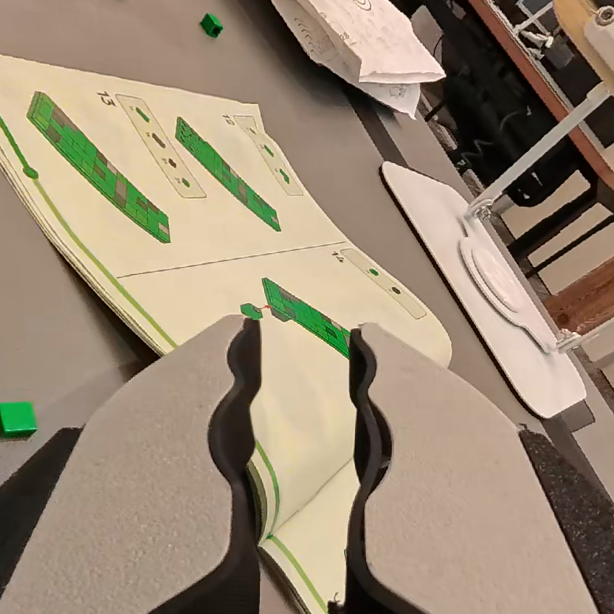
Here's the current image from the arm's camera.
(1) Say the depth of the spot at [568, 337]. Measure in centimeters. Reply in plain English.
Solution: Roughly 46.9 centimeters.
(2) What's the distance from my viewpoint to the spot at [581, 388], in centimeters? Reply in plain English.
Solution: I'd say 49.6 centimeters.
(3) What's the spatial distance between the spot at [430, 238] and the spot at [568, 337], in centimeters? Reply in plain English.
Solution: Roughly 14.0 centimeters in a straight line.
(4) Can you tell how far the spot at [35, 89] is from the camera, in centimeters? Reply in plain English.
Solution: The camera is 22.4 centimeters from the spot at [35, 89].
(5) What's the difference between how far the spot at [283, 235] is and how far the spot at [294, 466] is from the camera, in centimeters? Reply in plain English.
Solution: The spot at [283, 235] is 10.9 centimeters farther back.
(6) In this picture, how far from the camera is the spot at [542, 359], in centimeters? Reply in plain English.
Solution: About 46.6 centimeters from the camera.
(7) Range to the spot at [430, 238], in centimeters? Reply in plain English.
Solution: Somewhere near 44.3 centimeters.
